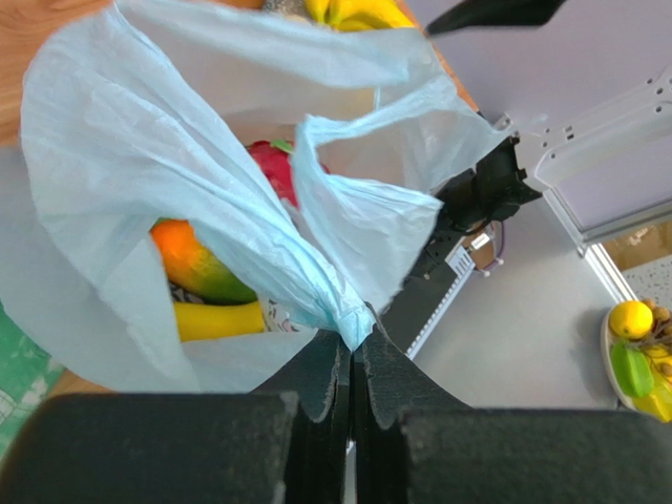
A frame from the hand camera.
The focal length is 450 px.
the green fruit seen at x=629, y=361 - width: 6.1 cm
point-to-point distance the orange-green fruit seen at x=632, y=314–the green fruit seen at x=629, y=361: 8.6 cm
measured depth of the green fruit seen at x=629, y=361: 76.2 cm
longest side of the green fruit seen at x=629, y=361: 8.7 cm
